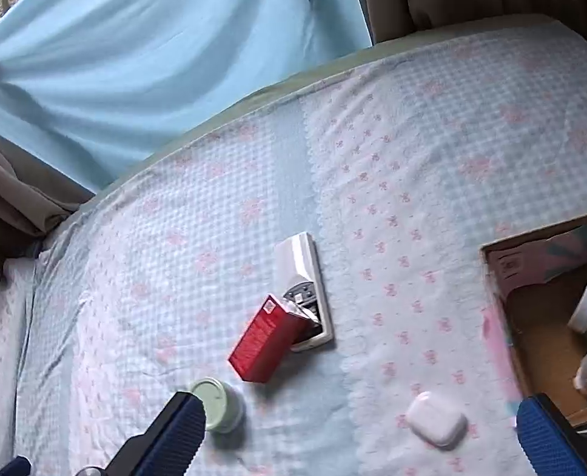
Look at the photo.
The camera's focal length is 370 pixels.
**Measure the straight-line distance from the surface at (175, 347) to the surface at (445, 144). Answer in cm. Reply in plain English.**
I'd say 50.8 centimetres.

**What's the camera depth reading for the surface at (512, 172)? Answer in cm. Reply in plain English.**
Estimated at 42.2 centimetres.

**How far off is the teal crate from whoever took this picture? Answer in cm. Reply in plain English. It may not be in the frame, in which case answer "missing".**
missing

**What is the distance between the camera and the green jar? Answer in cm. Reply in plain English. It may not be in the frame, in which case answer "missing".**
Close to 41.7 centimetres.

